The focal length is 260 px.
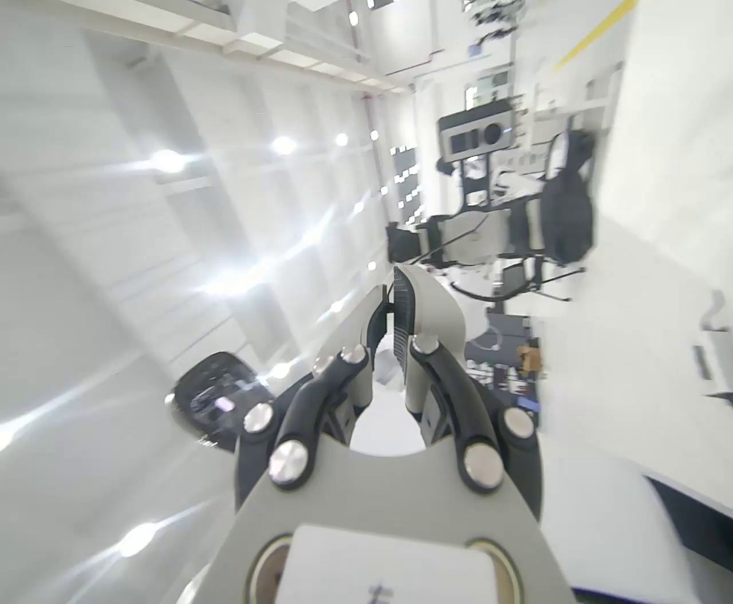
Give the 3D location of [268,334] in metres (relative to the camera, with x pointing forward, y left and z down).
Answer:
(5.055, 2.383, 1.045)

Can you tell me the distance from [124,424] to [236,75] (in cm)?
543.3

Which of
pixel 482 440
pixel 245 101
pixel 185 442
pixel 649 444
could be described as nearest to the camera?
pixel 482 440

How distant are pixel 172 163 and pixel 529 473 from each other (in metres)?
4.85

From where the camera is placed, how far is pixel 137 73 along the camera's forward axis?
3341mm

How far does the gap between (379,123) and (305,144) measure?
2.89 meters

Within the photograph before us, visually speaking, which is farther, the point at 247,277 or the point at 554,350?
the point at 247,277

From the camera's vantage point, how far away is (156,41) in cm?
290.6

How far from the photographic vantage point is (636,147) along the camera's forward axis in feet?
1.40

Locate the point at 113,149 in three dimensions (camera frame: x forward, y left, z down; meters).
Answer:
(2.862, 3.087, -1.493)

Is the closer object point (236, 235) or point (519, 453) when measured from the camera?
point (519, 453)

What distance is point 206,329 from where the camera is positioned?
3869mm

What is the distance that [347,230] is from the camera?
6.80m

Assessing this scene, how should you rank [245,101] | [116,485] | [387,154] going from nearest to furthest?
1. [116,485]
2. [245,101]
3. [387,154]

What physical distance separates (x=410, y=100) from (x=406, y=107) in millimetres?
176

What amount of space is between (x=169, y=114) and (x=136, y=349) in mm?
3205

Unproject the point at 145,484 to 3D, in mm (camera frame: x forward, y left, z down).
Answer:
(3276, 3134, 2599)

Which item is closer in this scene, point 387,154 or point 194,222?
point 194,222

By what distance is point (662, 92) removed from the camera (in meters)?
0.36

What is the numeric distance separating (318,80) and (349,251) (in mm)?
3863

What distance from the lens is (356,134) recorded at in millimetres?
6964

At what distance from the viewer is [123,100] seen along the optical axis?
10.364 ft

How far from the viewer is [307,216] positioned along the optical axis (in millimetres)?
5571
